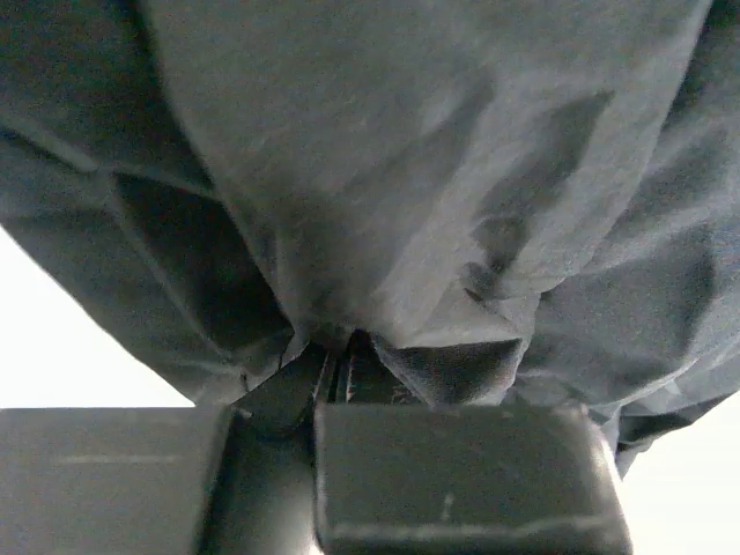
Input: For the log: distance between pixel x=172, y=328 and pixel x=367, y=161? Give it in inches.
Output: roughly 2.7 inches
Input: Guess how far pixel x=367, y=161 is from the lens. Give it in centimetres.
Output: roughly 9.5 centimetres
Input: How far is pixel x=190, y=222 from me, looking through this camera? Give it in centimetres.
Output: roughly 10.3 centimetres
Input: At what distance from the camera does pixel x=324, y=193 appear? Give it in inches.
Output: roughly 3.8 inches
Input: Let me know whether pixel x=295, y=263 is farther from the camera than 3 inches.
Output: yes
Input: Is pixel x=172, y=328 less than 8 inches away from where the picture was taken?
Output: yes
